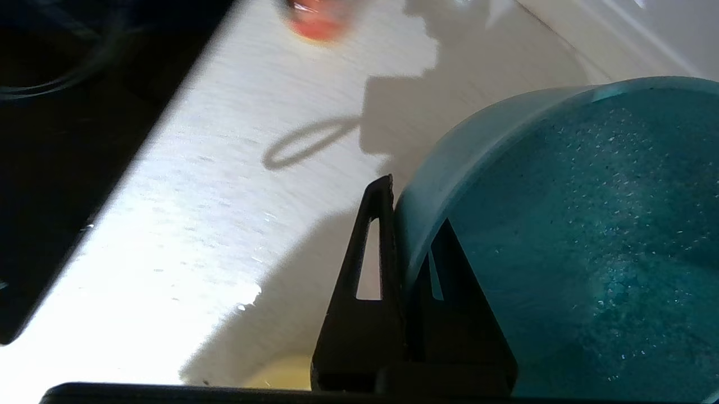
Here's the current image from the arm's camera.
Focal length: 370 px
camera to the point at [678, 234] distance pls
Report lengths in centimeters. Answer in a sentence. Its depth is about 14cm.
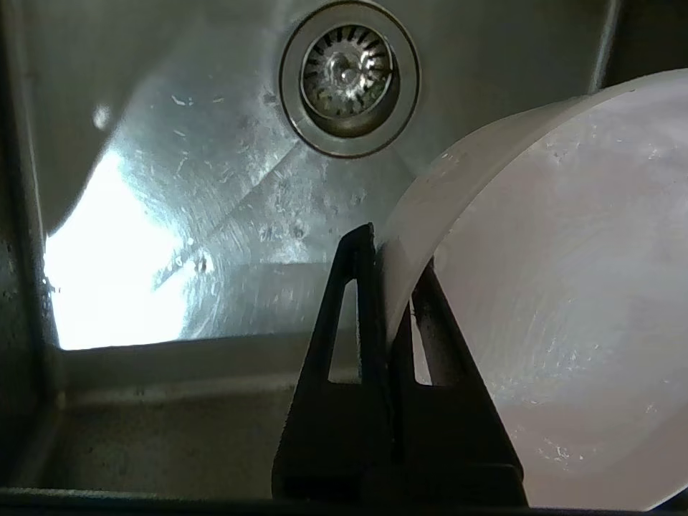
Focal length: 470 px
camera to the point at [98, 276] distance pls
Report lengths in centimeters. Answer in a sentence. Its depth is about 35cm.
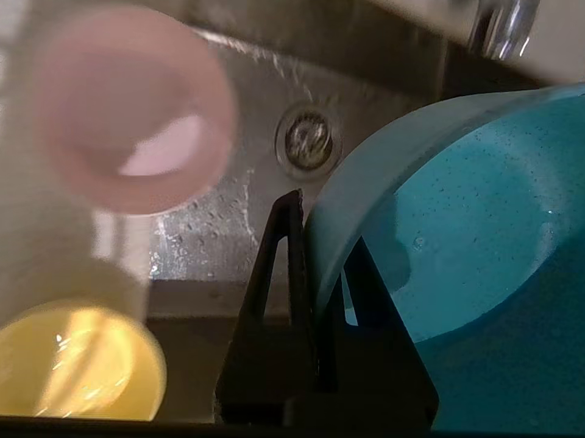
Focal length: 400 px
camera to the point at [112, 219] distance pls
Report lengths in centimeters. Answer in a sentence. Its depth is about 28cm.
